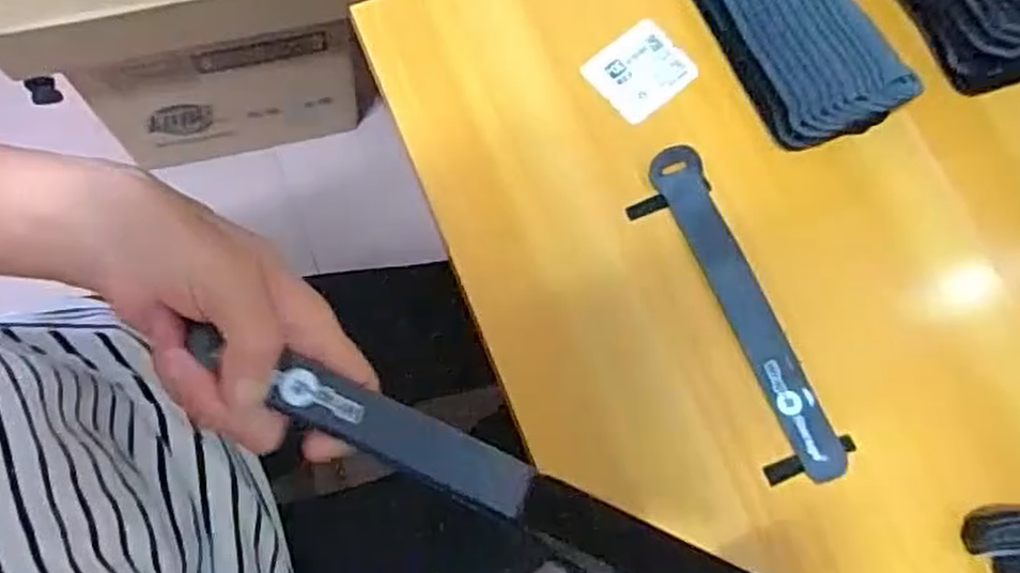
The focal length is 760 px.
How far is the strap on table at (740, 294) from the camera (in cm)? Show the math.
Edge pixels: (651, 160), (825, 483)
True size ≈ 20.8 cm
Apparent size = √((825 - 651)² + (483 - 160)²) = 367 px
Depth = focal length · true size / apparent size = 760 · 20.8 / 367 = 43.1 cm
